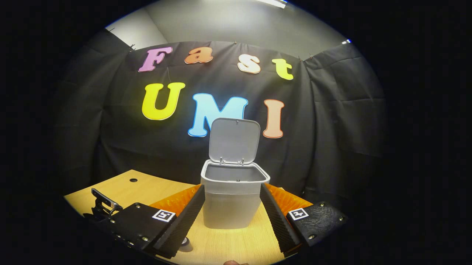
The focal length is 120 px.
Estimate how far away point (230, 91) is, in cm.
71.7
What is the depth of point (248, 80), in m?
0.741
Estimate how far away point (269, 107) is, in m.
0.763
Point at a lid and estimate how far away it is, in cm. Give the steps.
Location: (235, 133)
Opposite edges: (210, 138), (257, 143)
Apparent size = √((257 − 210)² + (143 − 138)²) = 47 px
Physical size ≈ 19.0 cm
Depth = focal length × physical size / apparent size = 120 × 19.0 / 47 = 48.5 cm
